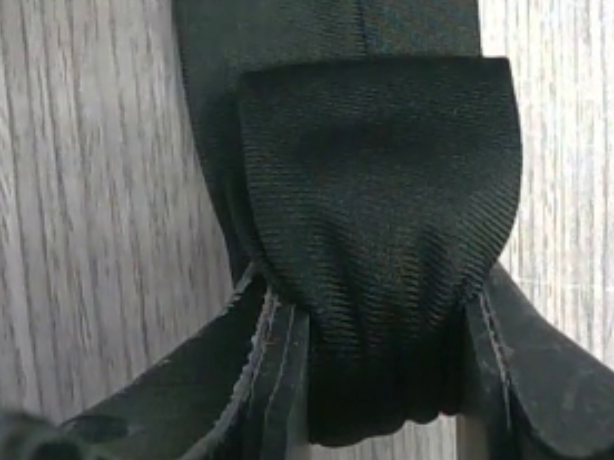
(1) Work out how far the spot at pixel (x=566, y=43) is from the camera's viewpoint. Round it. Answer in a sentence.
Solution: The estimated depth of the spot at pixel (x=566, y=43) from the camera is 0.15 m.
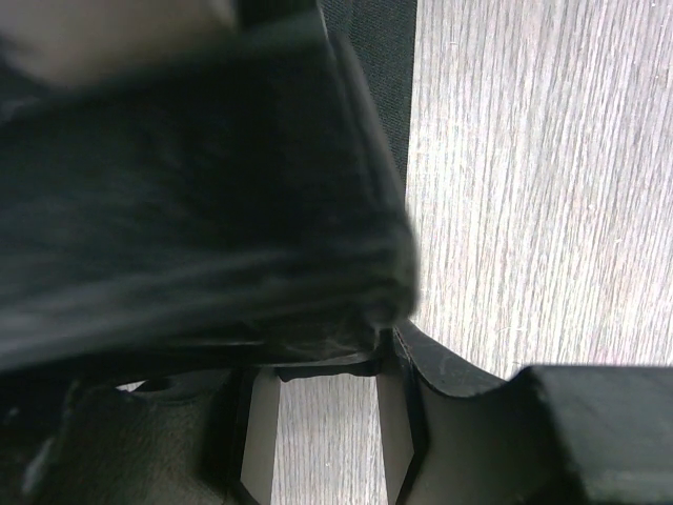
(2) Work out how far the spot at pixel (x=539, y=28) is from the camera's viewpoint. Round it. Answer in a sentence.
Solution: The estimated depth of the spot at pixel (x=539, y=28) from the camera is 0.13 m.
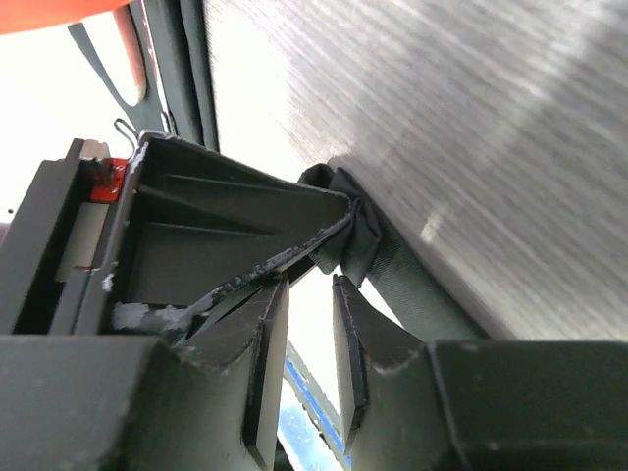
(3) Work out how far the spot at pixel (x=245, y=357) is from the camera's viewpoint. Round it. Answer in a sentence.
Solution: The estimated depth of the spot at pixel (x=245, y=357) from the camera is 0.07 m.
